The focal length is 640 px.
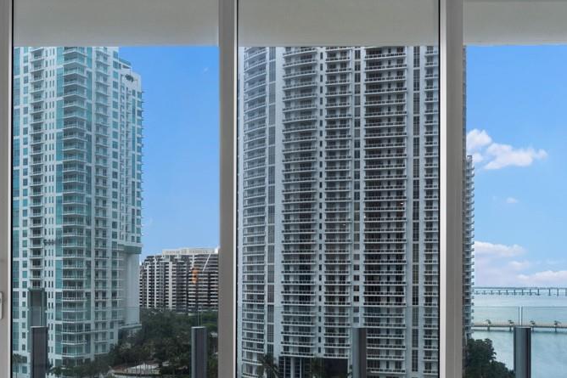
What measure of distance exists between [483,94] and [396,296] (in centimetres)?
135

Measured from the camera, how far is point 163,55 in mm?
4097

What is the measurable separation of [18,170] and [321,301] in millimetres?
2013

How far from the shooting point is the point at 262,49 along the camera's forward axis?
4089 mm

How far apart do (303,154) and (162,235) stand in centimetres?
99

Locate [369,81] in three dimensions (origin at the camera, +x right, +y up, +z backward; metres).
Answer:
(0.53, 0.63, -4.03)

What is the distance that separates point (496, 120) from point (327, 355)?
1.78 meters

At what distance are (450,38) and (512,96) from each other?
0.53 m

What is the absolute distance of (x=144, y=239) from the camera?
12.8 feet

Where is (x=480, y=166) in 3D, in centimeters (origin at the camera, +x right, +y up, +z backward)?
(121, 12, -393)

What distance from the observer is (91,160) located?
3985 mm

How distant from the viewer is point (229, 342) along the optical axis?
12.2 ft

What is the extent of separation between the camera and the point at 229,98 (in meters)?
3.95

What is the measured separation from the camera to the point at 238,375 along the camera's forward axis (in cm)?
377

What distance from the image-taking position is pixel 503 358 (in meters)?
3.76

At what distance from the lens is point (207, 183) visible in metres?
3.94

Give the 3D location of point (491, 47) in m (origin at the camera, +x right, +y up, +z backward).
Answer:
(1.28, 0.84, -4.07)

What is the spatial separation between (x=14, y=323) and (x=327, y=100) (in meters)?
2.33
